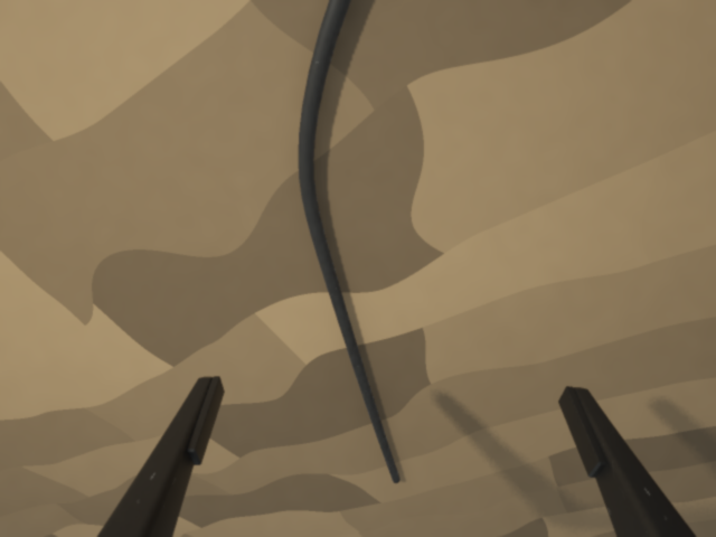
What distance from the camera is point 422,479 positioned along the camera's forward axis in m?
0.33

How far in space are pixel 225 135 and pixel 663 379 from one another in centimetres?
26.3

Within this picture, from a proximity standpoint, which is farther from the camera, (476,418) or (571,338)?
(476,418)

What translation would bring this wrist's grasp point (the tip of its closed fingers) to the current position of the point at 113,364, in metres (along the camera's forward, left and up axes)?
(0.122, 0.157, -0.021)

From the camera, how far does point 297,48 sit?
0.454 feet

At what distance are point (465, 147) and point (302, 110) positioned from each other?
0.202 ft

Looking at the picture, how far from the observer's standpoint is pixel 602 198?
16.8 centimetres

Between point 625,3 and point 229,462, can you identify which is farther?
point 229,462

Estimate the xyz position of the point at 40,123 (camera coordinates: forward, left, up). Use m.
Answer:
(0.158, 0.120, 0.055)

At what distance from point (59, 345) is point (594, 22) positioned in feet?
0.97

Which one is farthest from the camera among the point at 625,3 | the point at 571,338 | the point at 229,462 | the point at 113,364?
the point at 229,462

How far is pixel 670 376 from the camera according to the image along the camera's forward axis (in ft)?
0.77

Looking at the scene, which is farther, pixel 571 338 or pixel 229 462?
pixel 229 462

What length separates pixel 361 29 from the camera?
13.4 centimetres

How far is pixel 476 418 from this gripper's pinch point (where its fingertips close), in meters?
0.17

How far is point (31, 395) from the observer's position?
0.902 feet

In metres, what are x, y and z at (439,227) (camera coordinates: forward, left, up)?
(0.180, -0.035, 0.018)

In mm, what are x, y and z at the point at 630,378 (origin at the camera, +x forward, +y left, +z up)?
(238, -155, -63)

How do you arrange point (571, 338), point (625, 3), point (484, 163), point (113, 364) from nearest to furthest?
point (625, 3), point (484, 163), point (571, 338), point (113, 364)

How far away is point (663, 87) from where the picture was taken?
0.14 meters

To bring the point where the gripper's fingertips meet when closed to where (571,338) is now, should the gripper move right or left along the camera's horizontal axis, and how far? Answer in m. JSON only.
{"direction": "right", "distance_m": 0.102}

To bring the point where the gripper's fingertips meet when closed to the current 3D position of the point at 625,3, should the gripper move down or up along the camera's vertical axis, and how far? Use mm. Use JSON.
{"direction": "up", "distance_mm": 117}

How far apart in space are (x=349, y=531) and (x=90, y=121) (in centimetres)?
40.2

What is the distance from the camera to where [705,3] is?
0.13 meters

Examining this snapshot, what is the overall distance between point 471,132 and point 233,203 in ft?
0.33

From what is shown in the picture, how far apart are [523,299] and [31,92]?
8.65 inches

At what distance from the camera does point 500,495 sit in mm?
336
